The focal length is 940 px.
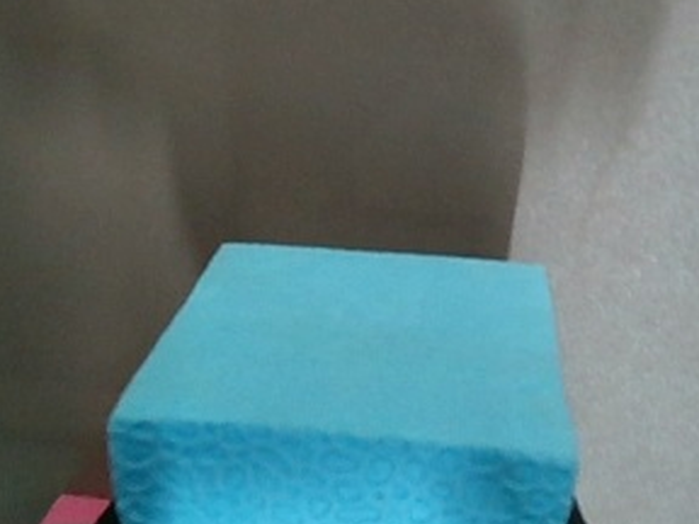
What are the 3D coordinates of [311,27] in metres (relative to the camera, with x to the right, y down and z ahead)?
(-0.007, -0.045, 0.178)

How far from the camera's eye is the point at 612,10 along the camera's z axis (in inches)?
6.56

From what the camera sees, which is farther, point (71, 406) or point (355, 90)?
point (71, 406)

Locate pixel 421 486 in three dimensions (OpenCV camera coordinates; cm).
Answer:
(0.9, 2.7, 11.8)

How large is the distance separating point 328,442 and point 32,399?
0.139 metres

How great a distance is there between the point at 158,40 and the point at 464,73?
0.199 feet

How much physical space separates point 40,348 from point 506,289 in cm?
12.3

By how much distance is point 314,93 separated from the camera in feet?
0.606

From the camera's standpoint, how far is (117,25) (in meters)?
0.185

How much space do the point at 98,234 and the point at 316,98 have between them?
2.35 inches

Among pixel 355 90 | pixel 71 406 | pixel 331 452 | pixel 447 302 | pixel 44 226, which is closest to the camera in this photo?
pixel 331 452

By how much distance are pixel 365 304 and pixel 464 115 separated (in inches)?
2.09

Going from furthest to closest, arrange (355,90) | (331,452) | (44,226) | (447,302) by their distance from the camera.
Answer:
1. (44,226)
2. (355,90)
3. (447,302)
4. (331,452)

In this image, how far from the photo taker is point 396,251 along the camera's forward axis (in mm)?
199

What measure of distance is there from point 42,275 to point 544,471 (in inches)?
5.45

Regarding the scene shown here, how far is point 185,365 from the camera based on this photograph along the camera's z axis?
13.0cm

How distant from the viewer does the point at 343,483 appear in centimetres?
11.9

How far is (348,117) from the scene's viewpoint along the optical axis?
18.6cm

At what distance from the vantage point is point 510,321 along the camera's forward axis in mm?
144

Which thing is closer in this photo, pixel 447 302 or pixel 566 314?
pixel 447 302

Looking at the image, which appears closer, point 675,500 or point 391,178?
point 391,178

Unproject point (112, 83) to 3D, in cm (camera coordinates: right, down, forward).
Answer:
(-4.8, -3.6, 19.1)

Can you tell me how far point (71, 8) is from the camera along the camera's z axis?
184mm
